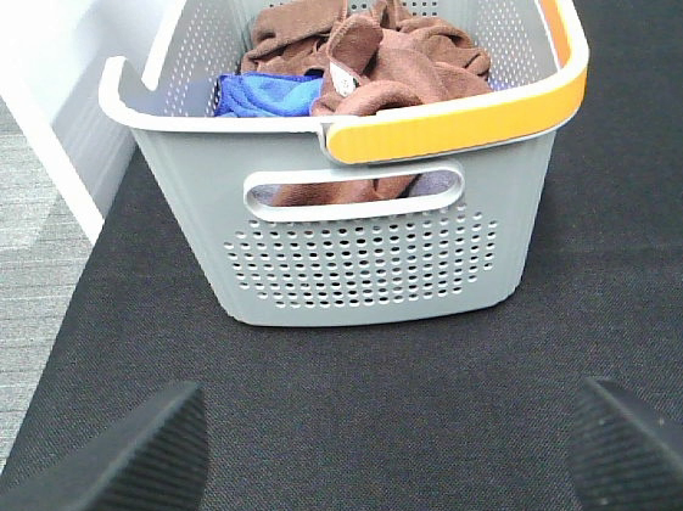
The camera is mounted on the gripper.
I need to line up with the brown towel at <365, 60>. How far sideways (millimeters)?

Left by 11 millimeters.

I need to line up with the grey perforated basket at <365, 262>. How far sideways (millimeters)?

Left by 10 millimeters.

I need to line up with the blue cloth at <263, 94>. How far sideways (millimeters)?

Left by 98 millimeters.

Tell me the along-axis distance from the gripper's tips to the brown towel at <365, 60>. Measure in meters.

0.405 meters.

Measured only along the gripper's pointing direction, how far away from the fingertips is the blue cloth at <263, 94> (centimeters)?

42.4 centimeters.

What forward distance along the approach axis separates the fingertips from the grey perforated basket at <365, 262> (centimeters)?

25.9 centimeters.

